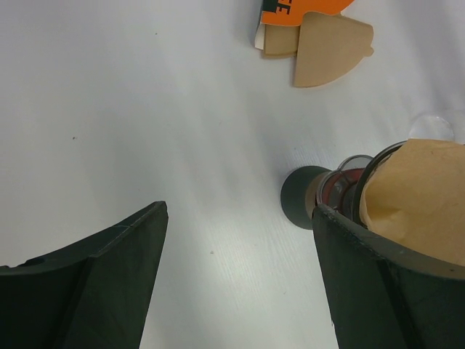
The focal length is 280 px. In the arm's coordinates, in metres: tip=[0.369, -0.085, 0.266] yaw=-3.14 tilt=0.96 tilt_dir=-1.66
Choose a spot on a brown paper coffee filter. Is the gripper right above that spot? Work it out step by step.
Brown paper coffee filter: pixel (412, 201)
Spot straight below the gripper: (217, 204)
Gap right in the image ≈ 0.159 m
Gap up in the image ≈ 0.005 m
Image right, in the arm's axes = (cos(yaw), sin(yaw)) = (cos(-3.14), sin(-3.14)) = (-1.000, -0.002)
Image up, in the arm's axes = (-sin(yaw), cos(yaw)) = (0.002, -1.000)
Move = gap right × image right + gap up × image up = 0.159 × (-1.000, -0.002) + 0.005 × (0.002, -1.000) = (-0.159, -0.005) m
Target = tip + move = (0.369, -0.085) + (-0.159, -0.005) = (0.210, -0.090) m
Length of the move = √((-0.159)² + (-0.005)²) = 0.159 m
Lined up (within 0.02 m)? 0.159 ≥ 0.02, so no
